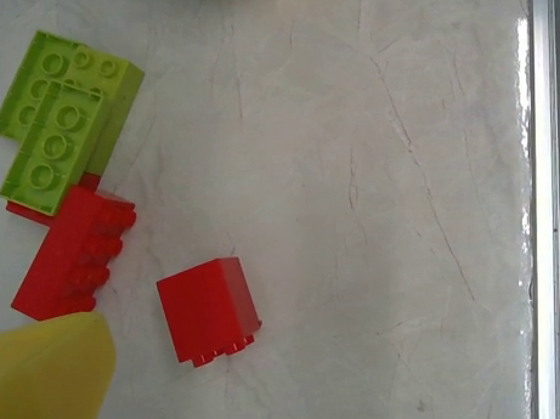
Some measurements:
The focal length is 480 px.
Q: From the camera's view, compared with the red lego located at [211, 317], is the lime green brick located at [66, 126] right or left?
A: left
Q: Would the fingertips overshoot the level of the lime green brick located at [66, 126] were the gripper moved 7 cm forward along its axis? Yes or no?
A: no
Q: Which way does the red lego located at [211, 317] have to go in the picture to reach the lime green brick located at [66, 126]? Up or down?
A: up
